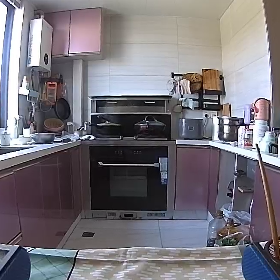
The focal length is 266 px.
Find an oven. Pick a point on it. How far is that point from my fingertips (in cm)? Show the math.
Where the fingertips would meet: at (134, 240), depth ≈ 13.1 cm
Oven: at (129, 181), depth ≈ 251.6 cm
Ahead = object depth − fingertip depth = 251.6 − 13.1 = 238.5 cm
Right of the fingertips ≈ -5.2 cm
Down from the fingertips ≈ 6.2 cm
Distance = √(ahead² + right² + down²) = √(238.5² + (-5.2)² + 6.2²) = 238.6 cm
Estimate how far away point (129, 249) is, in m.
0.42
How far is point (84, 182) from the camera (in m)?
2.51
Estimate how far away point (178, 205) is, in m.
2.55
